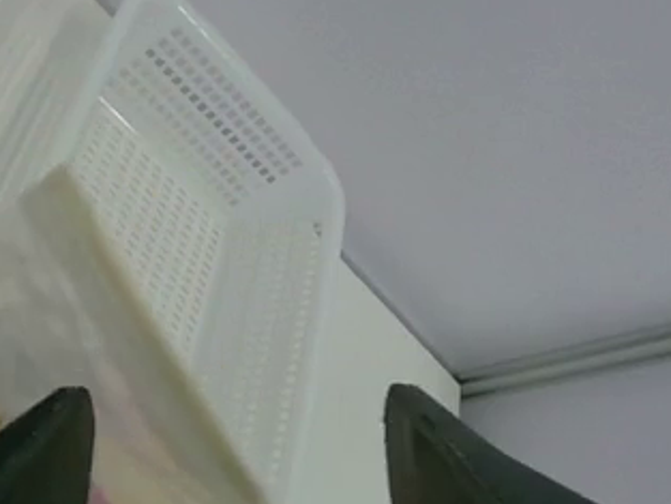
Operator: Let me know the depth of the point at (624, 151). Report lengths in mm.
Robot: approximately 797 mm
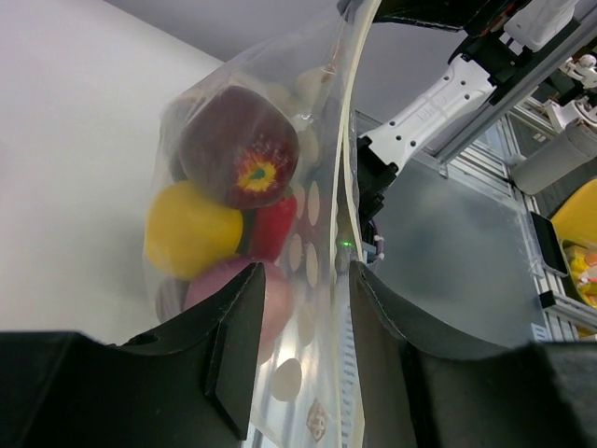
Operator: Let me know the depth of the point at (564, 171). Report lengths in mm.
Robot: approximately 822 mm
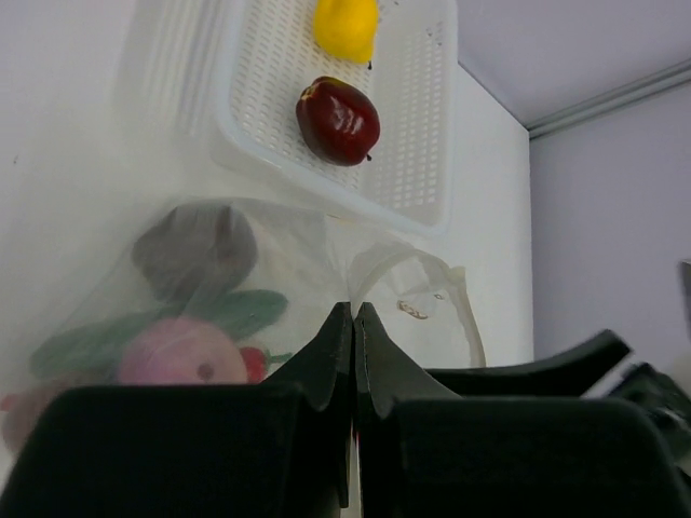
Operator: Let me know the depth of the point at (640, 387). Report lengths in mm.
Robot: approximately 156 mm
